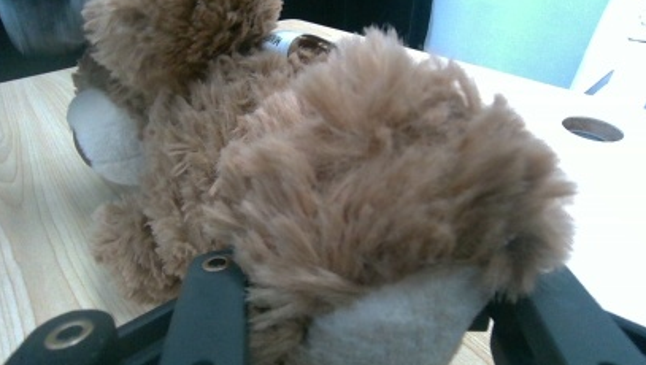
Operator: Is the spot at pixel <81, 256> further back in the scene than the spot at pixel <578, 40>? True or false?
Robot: false
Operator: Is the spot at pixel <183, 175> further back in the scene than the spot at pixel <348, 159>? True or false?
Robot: true
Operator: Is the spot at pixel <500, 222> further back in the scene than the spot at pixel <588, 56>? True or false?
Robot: false
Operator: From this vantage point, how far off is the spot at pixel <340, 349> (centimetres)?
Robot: 6.7 cm
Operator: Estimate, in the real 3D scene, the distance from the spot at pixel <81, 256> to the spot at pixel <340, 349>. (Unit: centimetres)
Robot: 20.8 cm
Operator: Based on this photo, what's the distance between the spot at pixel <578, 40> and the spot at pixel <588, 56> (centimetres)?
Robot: 10.5 cm
